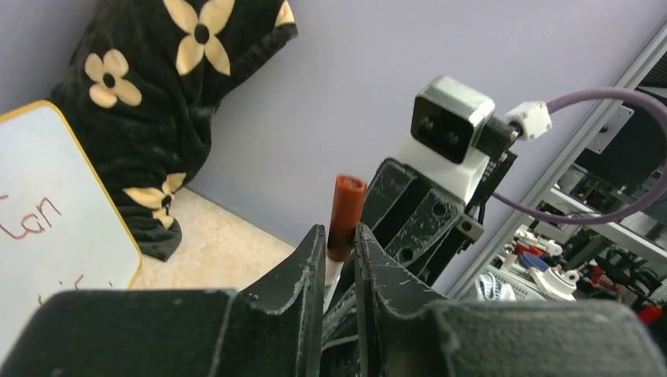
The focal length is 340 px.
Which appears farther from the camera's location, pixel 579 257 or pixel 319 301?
pixel 579 257

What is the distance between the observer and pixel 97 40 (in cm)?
59.4

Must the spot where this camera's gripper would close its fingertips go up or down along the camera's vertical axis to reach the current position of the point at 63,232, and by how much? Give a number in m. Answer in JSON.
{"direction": "down", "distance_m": 0.034}

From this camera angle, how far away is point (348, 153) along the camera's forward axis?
0.804 meters

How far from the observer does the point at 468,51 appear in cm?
69.5

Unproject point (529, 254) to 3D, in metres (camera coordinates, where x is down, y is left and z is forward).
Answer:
(0.269, -0.783, 1.386)

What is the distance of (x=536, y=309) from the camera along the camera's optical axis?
0.034m

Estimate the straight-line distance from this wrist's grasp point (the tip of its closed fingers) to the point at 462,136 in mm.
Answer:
99

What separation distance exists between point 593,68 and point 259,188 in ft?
2.547

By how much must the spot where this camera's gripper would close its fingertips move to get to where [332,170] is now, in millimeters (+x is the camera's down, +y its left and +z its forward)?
(-62, 16, 675)

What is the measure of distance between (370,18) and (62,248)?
25.49 inches

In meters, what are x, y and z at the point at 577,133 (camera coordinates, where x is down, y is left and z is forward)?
(-0.118, -0.505, 0.711)

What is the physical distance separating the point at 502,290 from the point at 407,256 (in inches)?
33.18

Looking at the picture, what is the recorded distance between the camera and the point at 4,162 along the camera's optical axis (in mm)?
346

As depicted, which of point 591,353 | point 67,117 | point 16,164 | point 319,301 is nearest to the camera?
point 591,353

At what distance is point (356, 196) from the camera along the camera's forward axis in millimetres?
133

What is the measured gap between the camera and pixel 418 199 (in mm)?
211

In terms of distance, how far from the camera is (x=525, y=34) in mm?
672

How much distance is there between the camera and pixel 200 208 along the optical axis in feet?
2.620

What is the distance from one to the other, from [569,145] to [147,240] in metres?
0.874

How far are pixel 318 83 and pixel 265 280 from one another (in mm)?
713

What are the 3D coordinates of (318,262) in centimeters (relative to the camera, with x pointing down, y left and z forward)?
(2.6, 0.7, 12.0)

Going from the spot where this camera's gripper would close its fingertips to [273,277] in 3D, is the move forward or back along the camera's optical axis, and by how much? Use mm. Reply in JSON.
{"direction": "back", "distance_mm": 58}

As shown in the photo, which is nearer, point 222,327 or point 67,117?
point 222,327

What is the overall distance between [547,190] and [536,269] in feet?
2.560

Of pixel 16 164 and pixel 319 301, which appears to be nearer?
pixel 319 301

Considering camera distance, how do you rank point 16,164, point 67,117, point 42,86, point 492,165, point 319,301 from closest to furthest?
point 319,301
point 492,165
point 16,164
point 67,117
point 42,86
